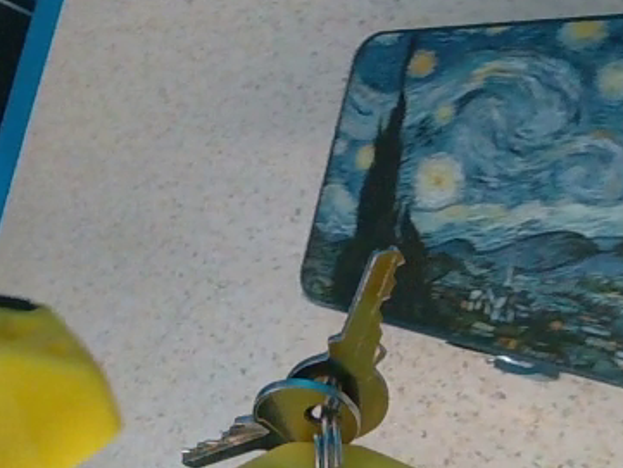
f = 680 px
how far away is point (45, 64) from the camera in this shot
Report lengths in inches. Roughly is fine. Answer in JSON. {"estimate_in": 27}
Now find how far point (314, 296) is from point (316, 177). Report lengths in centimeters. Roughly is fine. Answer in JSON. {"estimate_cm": 13}
